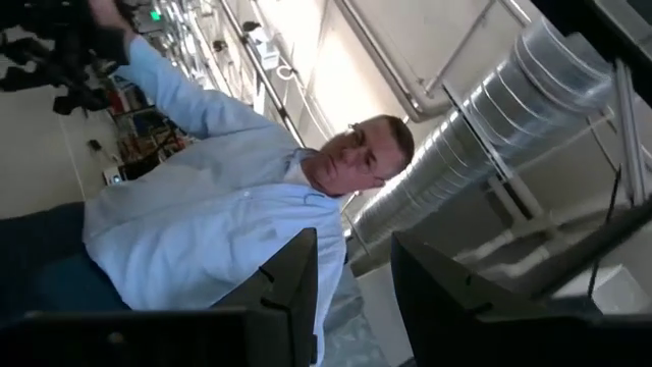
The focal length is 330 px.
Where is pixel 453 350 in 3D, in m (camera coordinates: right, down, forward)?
(0.025, 0.033, 0.066)

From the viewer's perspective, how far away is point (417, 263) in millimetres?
83

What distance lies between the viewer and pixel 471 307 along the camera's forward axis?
6.1 centimetres

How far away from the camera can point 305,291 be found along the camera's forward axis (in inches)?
2.90

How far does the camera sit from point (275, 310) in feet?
0.19

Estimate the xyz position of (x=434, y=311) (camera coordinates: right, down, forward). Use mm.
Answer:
(24, 28, 74)

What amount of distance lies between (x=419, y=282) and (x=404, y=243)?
14mm

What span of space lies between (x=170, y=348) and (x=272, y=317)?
0.054 feet

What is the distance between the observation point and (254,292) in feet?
0.21

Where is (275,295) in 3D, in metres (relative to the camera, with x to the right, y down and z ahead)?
(-0.010, 0.021, 0.063)

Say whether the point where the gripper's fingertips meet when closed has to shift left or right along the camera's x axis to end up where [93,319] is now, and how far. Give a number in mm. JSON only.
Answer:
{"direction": "left", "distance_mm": 35}

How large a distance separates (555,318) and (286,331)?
40 mm

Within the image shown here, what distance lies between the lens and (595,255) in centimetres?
39.7

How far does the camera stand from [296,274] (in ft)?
0.24

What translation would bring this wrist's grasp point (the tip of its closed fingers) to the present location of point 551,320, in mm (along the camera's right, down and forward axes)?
(19, -2, -67)

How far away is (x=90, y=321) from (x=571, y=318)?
5.4cm

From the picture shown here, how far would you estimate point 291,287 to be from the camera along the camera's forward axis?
66mm

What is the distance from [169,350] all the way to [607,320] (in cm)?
4.8

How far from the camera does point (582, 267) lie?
382 mm
